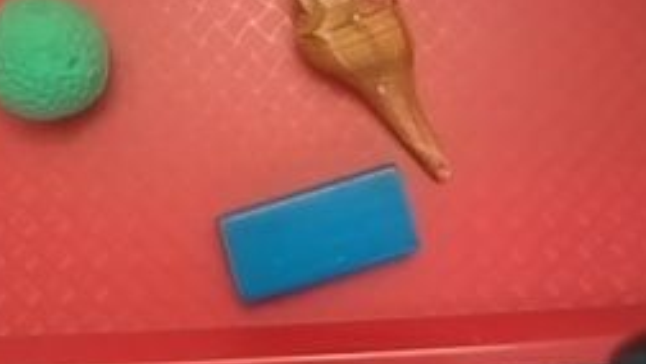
- From the viewpoint of someone facing the lens, which side is the green ball at pixel 44,52 on when compared to the orange seashell at pixel 370,55, right or left?
= right
- To centre the green ball at pixel 44,52 in a zoomed-in view, which direction should the image itself be dragged, left or right?
= right
